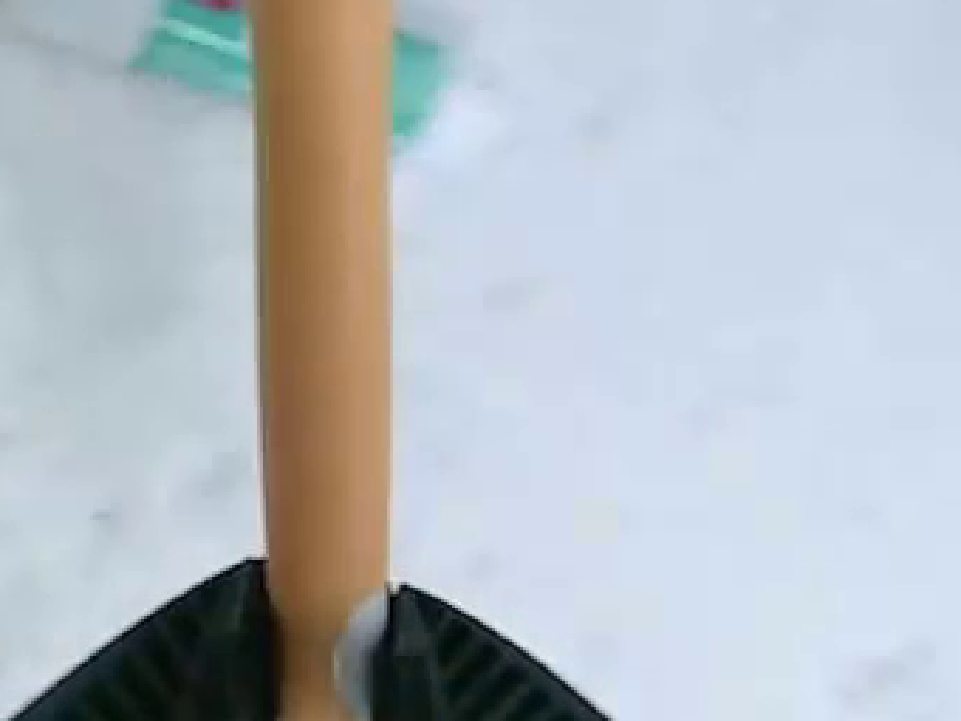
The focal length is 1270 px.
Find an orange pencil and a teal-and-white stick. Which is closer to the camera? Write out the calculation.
Orange pencil: at (323, 230), depth ≈ 11.7 cm
Teal-and-white stick: at (202, 12), depth ≈ 21.2 cm
Compare the depths: 11.7 < 21.2
Answer: orange pencil
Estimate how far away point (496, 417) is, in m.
0.27
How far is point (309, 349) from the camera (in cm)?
12.1
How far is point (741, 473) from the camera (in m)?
0.30
